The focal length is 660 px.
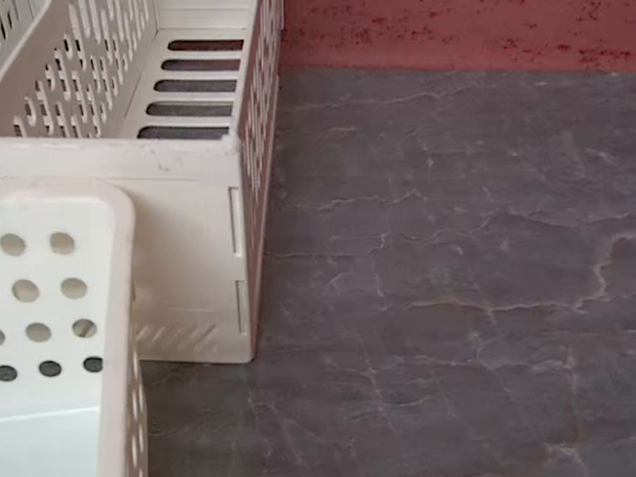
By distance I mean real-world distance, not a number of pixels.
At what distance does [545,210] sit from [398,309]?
9.5cm

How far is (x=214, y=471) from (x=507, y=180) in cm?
19.9

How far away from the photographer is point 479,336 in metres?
0.26

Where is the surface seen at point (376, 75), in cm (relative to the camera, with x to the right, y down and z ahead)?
(3.2, -8.8, 40.4)

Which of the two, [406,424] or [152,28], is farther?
[152,28]

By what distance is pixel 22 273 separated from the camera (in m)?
0.19

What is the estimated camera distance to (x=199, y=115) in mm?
361

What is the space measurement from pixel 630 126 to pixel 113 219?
11.60 inches

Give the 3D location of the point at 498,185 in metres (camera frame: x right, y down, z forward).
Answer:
(0.086, -0.022, 0.329)

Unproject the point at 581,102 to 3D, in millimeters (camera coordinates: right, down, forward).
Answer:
(143, -68, 383)

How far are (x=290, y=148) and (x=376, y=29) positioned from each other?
4.96 inches

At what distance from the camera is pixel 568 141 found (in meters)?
0.36

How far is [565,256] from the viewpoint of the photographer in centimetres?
29.3

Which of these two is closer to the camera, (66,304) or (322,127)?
(66,304)

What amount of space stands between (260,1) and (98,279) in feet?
0.43

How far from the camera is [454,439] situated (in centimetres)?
22.4

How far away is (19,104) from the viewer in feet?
0.75

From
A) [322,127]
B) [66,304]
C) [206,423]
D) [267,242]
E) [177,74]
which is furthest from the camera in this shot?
[177,74]

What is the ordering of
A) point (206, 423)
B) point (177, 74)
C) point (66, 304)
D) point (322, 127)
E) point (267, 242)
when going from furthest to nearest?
point (177, 74), point (322, 127), point (267, 242), point (206, 423), point (66, 304)

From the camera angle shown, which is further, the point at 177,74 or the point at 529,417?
the point at 177,74

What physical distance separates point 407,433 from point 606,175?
18.0 cm

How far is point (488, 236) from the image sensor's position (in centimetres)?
30.2

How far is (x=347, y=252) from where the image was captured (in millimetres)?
292
